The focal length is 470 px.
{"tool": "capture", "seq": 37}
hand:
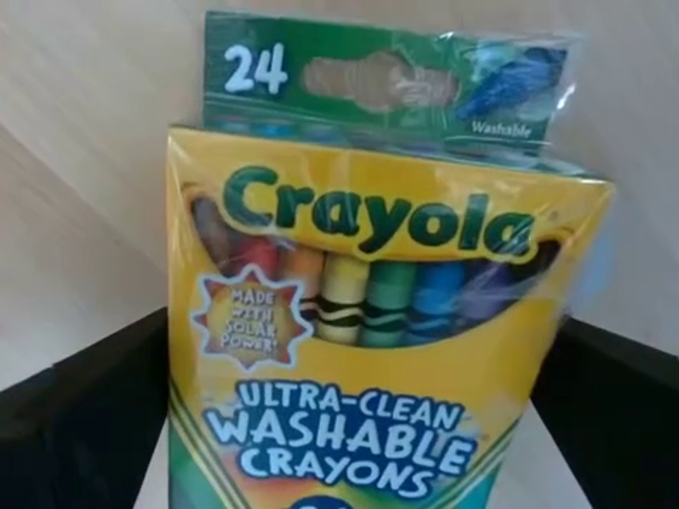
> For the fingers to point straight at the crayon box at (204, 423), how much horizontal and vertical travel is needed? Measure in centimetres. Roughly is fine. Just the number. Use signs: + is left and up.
3, 0
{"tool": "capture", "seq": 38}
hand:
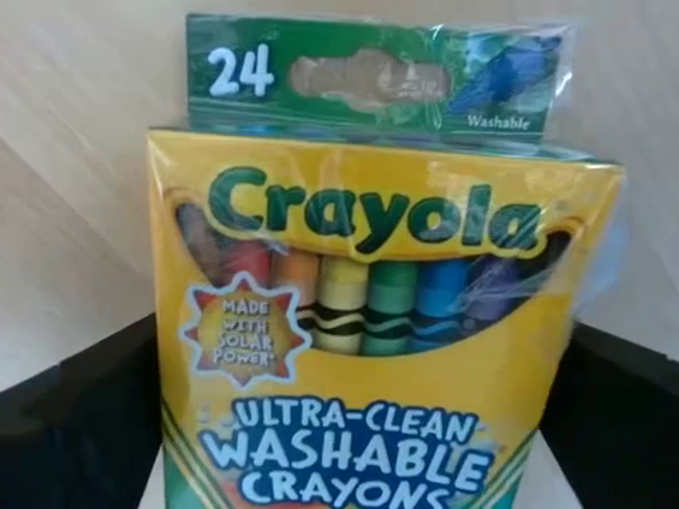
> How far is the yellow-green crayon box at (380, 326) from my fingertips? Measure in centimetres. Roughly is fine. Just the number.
4
